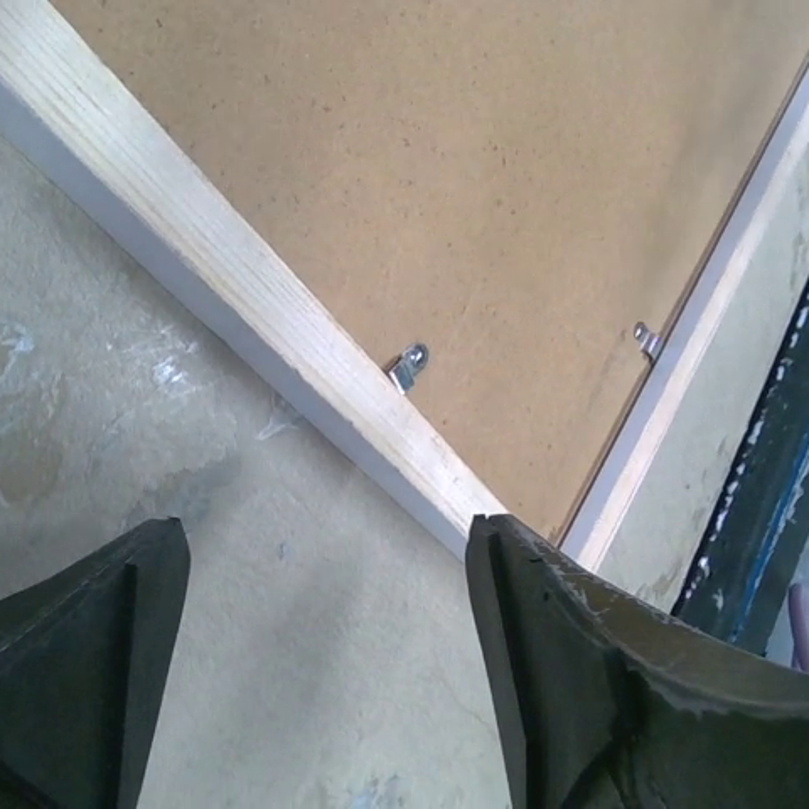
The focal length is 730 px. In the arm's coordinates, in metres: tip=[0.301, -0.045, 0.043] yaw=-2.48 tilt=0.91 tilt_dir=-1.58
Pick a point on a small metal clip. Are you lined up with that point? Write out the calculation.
Small metal clip: pixel (405, 366)
Going straight down, the gripper lands at: (248, 496)
Gap right in the picture ≈ 0.044 m
Gap up in the picture ≈ 0.029 m
Picture right, in the arm's axes = (cos(yaw), sin(yaw)) = (cos(-2.48), sin(-2.48)) = (-0.789, -0.614)
Picture up, in the arm's axes = (-sin(yaw), cos(yaw)) = (0.614, -0.789)
Move = gap right * picture right + gap up * picture up = 0.044 * (-0.789, -0.614) + 0.029 * (0.614, -0.789) = (-0.017, -0.050) m
New position = tip + move = (0.301, -0.045) + (-0.017, -0.050) = (0.284, -0.095) m
Distance to move = sqrt((-0.017)^2 + (-0.050)^2) = 0.053 m
Lined up (within 0.02 m)? 0.053 >= 0.02, so no
